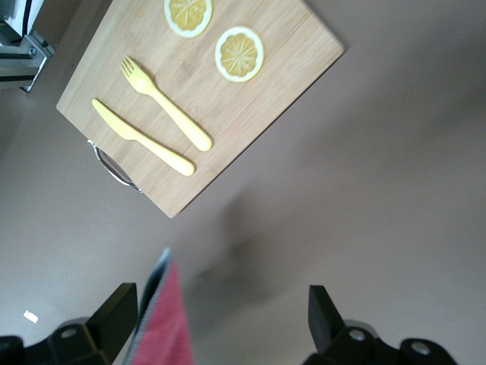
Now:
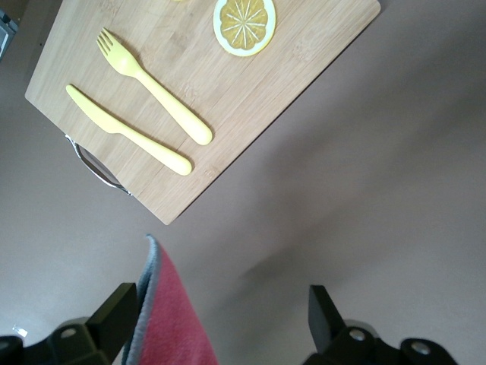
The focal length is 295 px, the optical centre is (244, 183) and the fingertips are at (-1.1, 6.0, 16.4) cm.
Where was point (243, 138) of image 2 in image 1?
[237, 146]
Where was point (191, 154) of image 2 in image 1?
[194, 158]
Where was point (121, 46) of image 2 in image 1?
[140, 70]
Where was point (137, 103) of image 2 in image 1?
[150, 115]
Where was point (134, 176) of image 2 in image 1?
[145, 176]
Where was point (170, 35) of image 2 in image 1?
[180, 63]
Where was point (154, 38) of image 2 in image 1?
[167, 65]
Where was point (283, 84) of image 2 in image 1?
[269, 104]
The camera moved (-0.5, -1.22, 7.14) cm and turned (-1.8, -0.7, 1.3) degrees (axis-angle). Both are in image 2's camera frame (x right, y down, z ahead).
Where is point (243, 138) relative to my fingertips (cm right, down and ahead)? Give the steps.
In image 1: (237, 146)
Lens distortion: small
Corrected for the turn = (237, 146) rotated by (1.8, 0.7, -1.3) degrees = (240, 137)
Shift in x = 240 - 243 = -3 px, too small to triangulate
Depth by eye ≈ 31.4 cm
Right of the camera = (x - centre x) · depth / focal length = (243 - 244) · 31.4 / 295 = -0.1 cm
Down from the camera = (y - centre y) · depth / focal length = (138 - 183) · 31.4 / 295 = -4.8 cm
Offset = (right, down, depth) - fingertips = (-0.1, -4.8, 31.4) - (-1.1, 6.0, 16.4) = (1.0, -10.8, 15.0) cm
Would closing now pinch that exact spot? no
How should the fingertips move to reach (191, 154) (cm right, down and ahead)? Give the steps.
In image 1: (194, 158)
Lens distortion: small
Corrected for the turn = (194, 158) rotated by (1.8, 0.7, -1.3) degrees = (197, 150)
Shift in x = 197 - 191 = 6 px, too small to triangulate
Depth by eye ≈ 33.6 cm
Right of the camera = (x - centre x) · depth / focal length = (191 - 244) · 33.6 / 295 = -6.0 cm
Down from the camera = (y - centre y) · depth / focal length = (154 - 183) · 33.6 / 295 = -3.3 cm
Offset = (right, down, depth) - fingertips = (-6.0, -3.3, 33.6) - (-1.1, 6.0, 16.4) = (-4.9, -9.3, 17.2) cm
Would closing now pinch that exact spot? no
